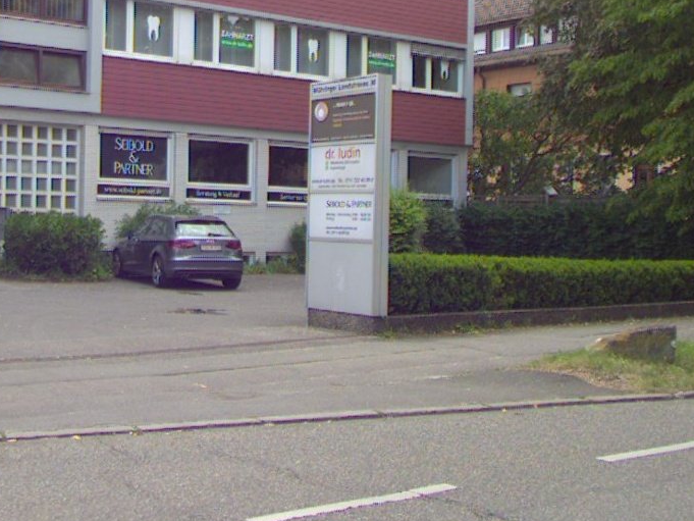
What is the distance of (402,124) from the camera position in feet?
101

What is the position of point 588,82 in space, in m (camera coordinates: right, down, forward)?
(6.19, -4.59, 28.68)

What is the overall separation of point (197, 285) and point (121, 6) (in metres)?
8.49

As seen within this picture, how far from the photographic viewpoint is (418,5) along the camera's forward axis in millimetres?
31142

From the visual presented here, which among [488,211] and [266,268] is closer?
[266,268]

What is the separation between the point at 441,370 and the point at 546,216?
20190 mm

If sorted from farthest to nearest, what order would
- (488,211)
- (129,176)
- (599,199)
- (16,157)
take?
(488,211) → (599,199) → (129,176) → (16,157)

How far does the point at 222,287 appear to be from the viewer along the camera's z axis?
766 inches

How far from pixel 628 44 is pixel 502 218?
6.81 metres

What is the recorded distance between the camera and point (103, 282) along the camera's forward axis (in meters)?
19.1

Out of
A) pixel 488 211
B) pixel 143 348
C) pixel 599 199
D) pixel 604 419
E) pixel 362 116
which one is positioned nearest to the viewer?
pixel 604 419

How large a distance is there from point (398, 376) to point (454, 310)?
12.7 ft

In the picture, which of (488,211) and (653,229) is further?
(488,211)

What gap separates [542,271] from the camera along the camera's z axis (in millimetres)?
15733

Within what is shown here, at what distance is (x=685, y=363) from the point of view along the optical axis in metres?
11.3

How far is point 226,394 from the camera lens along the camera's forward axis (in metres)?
9.32

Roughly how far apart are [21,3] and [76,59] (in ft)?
12.3

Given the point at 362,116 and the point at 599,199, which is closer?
the point at 362,116

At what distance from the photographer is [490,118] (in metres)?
33.2

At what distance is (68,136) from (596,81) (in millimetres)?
12792

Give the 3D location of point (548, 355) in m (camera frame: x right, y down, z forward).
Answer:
(2.05, 0.95, 11.56)

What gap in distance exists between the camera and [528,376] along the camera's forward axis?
419 inches

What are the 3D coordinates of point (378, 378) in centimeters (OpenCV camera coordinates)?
(27, 112, 1038)
